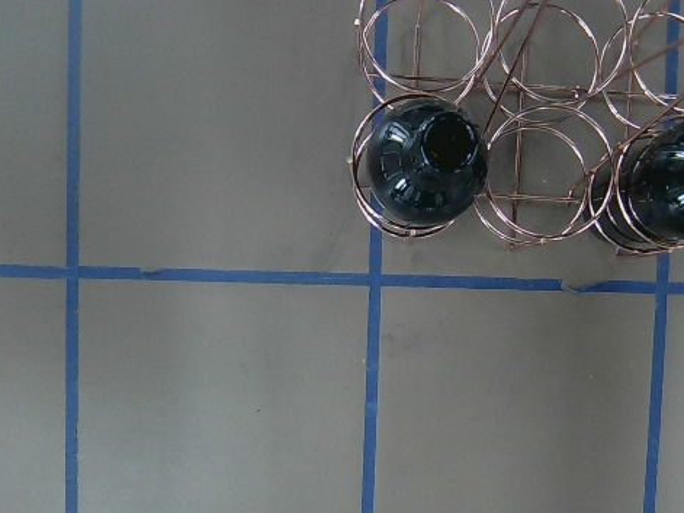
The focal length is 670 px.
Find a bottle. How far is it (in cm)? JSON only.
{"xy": [427, 151], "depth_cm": 29.3}
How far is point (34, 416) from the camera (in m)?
0.547
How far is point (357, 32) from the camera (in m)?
0.528
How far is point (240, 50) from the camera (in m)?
0.531
